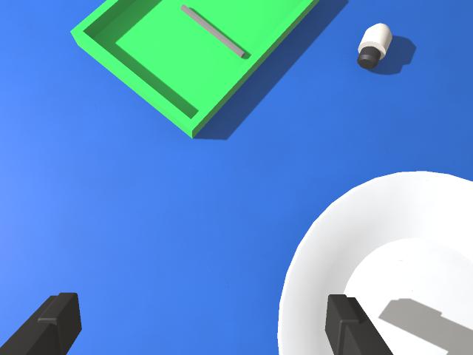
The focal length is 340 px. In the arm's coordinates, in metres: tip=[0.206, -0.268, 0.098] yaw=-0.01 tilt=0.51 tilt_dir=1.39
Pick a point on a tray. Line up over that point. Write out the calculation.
Tray: pixel (186, 49)
Going straight down, the gripper lands at: (201, 286)
Error right in the image ~ -0.017 m
Error up in the image ~ 0.188 m
Image right, in the arm's axes = (cos(yaw), sin(yaw)) = (cos(-0.01), sin(-0.01)) = (1.000, -0.010)
Image up, in the arm's axes = (-sin(yaw), cos(yaw)) = (0.010, 1.000)
Move = error right * image right + error up * image up = -0.017 * (1.000, -0.010) + 0.188 * (0.010, 1.000) = (-0.015, 0.188) m
Target = tip + move = (0.206, -0.268) + (-0.015, 0.188) = (0.191, -0.080) m
Length of the move = sqrt((-0.015)**2 + 0.188**2) = 0.189 m
Lined up already (within 0.02 m)? 0.189 >= 0.02, so no
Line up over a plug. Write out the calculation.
Plug: pixel (374, 46)
Going straight down, the gripper lands at: (201, 286)
Error right in the image ~ 0.138 m
Error up in the image ~ 0.192 m
Image right, in the arm's axes = (cos(yaw), sin(yaw)) = (cos(-0.01), sin(-0.01)) = (1.000, -0.010)
Image up, in the arm's axes = (-sin(yaw), cos(yaw)) = (0.010, 1.000)
Move = error right * image right + error up * image up = 0.138 * (1.000, -0.010) + 0.192 * (0.010, 1.000) = (0.140, 0.191) m
Target = tip + move = (0.206, -0.268) + (0.140, 0.191) = (0.346, -0.077) m
Length of the move = sqrt(0.140**2 + 0.191**2) = 0.237 m
Lined up already (within 0.02 m)? 0.237 >= 0.02, so no
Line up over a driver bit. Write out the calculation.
Driver bit: pixel (212, 31)
Going straight down, the gripper lands at: (201, 286)
Error right in the image ~ 0.004 m
Error up in the image ~ 0.203 m
Image right, in the arm's axes = (cos(yaw), sin(yaw)) = (cos(-0.01), sin(-0.01)) = (1.000, -0.010)
Image up, in the arm's axes = (-sin(yaw), cos(yaw)) = (0.010, 1.000)
Move = error right * image right + error up * image up = 0.004 * (1.000, -0.010) + 0.203 * (0.010, 1.000) = (0.006, 0.203) m
Target = tip + move = (0.206, -0.268) + (0.006, 0.203) = (0.212, -0.065) m
Length of the move = sqrt(0.006**2 + 0.203**2) = 0.203 m
Lined up already (within 0.02 m)? 0.203 >= 0.02, so no
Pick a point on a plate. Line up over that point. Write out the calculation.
Plate: pixel (388, 266)
Going straight down, the gripper lands at: (201, 286)
Error right in the image ~ 0.141 m
Error up in the image ~ 0.014 m
Image right, in the arm's axes = (cos(yaw), sin(yaw)) = (cos(-0.01), sin(-0.01)) = (1.000, -0.010)
Image up, in the arm's axes = (-sin(yaw), cos(yaw)) = (0.010, 1.000)
Move = error right * image right + error up * image up = 0.141 * (1.000, -0.010) + 0.014 * (0.010, 1.000) = (0.141, 0.013) m
Target = tip + move = (0.206, -0.268) + (0.141, 0.013) = (0.347, -0.255) m
Length of the move = sqrt(0.141**2 + 0.013**2) = 0.142 m
Lined up already (within 0.02 m)? 0.142 >= 0.02, so no
